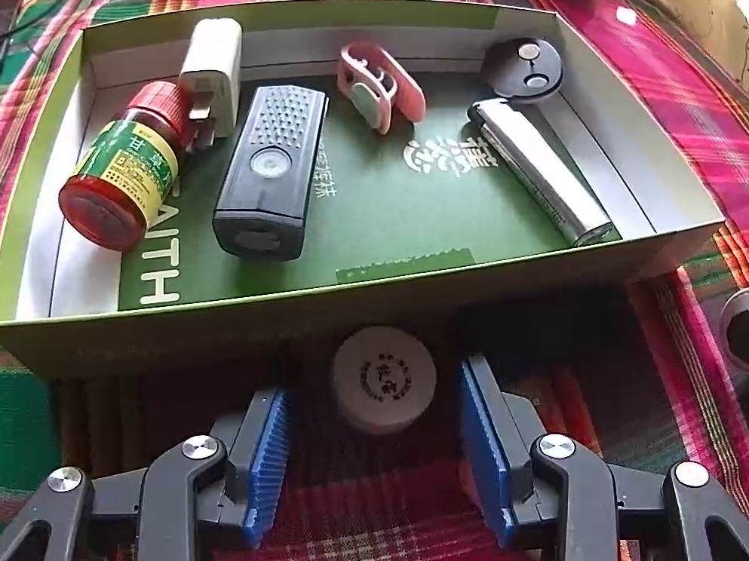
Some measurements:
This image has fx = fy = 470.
The white round tin at 384,378 measures 0.027 m across.
Seen from the camera, the white round tin at 384,378 lies at a depth of 0.111 m.
distance from the green box at 298,320 to the white round tin at 384,378 is roughly 0.025 m
